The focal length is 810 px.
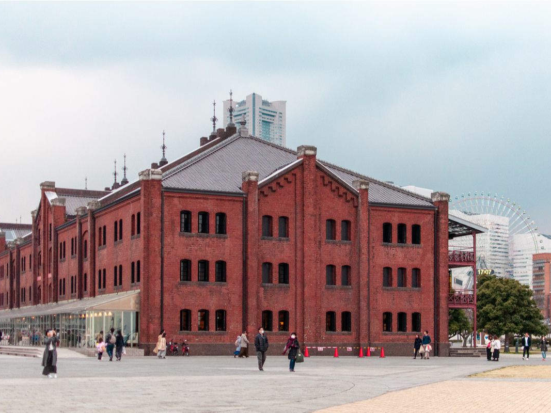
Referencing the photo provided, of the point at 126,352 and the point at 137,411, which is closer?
the point at 137,411

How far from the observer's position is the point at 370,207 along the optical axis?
56.9 meters

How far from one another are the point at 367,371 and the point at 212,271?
2025 centimetres

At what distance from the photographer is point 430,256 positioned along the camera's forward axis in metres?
58.5

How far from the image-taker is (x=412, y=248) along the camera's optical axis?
5802cm

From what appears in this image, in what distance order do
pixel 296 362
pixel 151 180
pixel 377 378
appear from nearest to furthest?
1. pixel 377 378
2. pixel 296 362
3. pixel 151 180

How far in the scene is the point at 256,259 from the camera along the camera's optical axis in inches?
2067

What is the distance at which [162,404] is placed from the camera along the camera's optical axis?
19076mm

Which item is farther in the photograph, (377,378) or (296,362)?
(296,362)

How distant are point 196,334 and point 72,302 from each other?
1781 cm

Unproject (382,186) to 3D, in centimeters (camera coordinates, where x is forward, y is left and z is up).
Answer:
(6134, -813, 155)

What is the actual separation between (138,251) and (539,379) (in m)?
30.1

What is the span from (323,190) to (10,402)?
3829 cm

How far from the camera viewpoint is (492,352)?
48.2 m

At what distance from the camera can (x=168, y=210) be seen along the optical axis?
5113 cm

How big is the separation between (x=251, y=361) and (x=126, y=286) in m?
14.7

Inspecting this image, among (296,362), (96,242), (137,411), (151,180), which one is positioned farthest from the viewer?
(96,242)

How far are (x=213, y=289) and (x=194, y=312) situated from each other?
1902 mm

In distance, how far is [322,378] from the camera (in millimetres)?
28508

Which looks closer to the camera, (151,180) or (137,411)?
(137,411)

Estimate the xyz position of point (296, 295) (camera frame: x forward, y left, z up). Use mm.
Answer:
(53963, -1382, -5956)

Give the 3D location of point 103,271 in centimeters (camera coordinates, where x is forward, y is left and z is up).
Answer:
(6088, 1299, -492)

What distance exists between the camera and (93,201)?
2474 inches
